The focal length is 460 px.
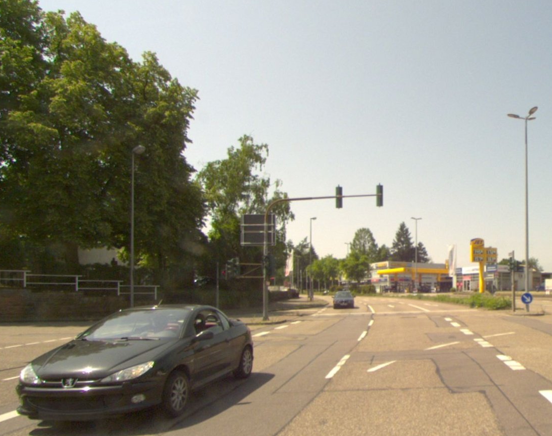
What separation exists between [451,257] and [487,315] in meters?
50.1

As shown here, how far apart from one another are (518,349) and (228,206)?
35148 mm

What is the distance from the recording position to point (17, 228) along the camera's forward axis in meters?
36.5

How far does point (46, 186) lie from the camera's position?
31.3 metres

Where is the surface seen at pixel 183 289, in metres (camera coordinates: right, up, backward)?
(-5.88, -5.14, -35.29)

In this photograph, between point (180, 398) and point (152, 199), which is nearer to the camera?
point (180, 398)

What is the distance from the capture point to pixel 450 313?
25.0 metres

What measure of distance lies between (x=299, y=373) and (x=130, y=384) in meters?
4.15

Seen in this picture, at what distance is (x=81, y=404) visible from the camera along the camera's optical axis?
5583mm

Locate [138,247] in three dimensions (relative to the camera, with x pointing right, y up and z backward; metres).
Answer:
(-10.05, -2.60, -41.92)

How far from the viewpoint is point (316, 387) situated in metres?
7.66

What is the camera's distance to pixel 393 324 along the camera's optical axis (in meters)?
19.5

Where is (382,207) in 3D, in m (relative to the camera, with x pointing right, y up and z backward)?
(5.63, 0.64, -24.00)

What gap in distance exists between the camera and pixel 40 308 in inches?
1164

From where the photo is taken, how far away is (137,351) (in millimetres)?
6455

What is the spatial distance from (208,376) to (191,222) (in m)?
30.4

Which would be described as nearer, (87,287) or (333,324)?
(333,324)

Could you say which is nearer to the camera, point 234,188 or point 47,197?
point 47,197

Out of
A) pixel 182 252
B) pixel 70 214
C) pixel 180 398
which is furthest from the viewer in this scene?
pixel 182 252

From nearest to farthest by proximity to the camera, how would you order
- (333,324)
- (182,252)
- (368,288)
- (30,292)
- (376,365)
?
1. (376,365)
2. (333,324)
3. (30,292)
4. (182,252)
5. (368,288)

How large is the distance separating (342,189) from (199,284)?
21.1 m

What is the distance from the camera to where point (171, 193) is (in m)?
35.0

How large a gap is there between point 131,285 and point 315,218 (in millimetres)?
29732
